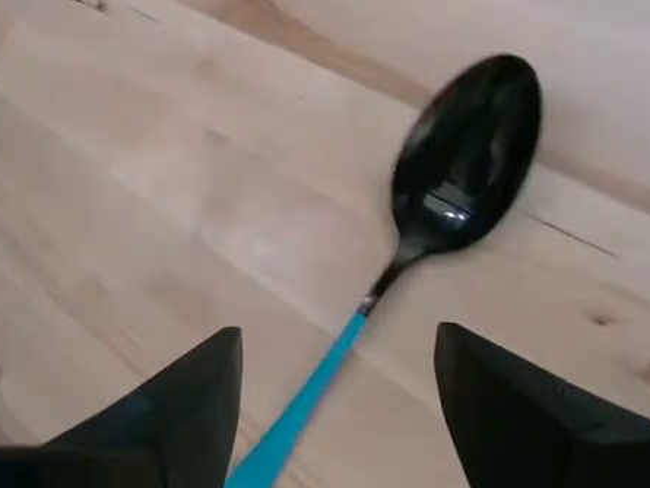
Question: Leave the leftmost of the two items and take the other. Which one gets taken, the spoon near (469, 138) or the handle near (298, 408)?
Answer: the spoon

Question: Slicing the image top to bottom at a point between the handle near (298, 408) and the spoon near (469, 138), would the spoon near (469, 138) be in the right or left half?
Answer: right

